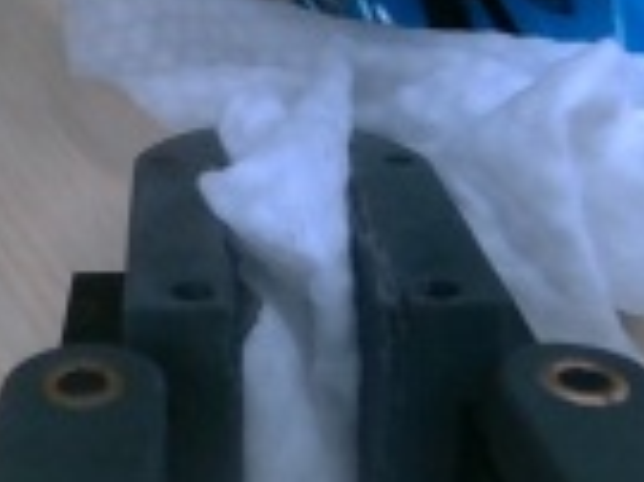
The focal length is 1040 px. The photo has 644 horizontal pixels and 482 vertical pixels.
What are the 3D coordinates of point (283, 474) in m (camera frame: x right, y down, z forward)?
(-0.003, 0.018, 0.080)

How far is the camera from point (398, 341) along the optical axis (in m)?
0.070

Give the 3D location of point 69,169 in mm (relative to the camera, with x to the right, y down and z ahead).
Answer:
(-31, -9, 122)

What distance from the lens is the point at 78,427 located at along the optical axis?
6.0 cm

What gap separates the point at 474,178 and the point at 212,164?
0.022 m

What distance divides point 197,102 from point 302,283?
2.6cm

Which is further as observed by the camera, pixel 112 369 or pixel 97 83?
pixel 97 83

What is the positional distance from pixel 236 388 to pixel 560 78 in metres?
0.036

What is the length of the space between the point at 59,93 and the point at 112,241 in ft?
0.073

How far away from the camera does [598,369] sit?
0.069 meters

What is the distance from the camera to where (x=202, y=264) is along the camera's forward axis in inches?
2.92

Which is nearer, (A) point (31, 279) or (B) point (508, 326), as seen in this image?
(B) point (508, 326)

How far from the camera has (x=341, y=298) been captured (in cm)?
8.1

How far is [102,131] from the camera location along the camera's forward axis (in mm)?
124

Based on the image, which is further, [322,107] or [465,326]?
[322,107]

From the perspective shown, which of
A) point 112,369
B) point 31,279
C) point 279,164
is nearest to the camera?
point 112,369

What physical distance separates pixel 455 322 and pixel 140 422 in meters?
0.022

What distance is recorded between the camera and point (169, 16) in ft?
0.348

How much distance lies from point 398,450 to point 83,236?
0.059 metres

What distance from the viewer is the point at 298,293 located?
82 millimetres

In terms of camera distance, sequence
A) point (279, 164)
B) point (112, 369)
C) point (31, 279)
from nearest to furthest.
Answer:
point (112, 369) < point (279, 164) < point (31, 279)

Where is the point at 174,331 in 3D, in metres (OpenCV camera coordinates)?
(-0.010, 0.006, 0.070)

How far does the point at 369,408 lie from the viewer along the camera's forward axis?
7.6 cm
